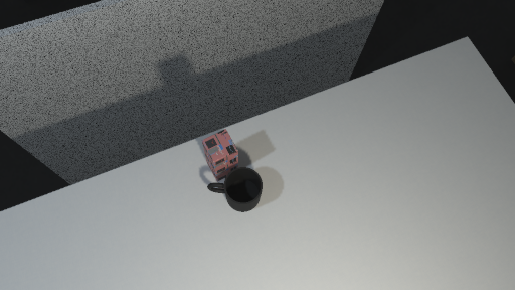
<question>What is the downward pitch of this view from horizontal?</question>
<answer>69 degrees</answer>
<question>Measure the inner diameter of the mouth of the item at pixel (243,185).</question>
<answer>0.07 m</answer>
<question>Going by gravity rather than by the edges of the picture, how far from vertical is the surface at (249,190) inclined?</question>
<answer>89 degrees</answer>
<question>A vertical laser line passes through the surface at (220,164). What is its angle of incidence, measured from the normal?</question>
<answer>89 degrees</answer>
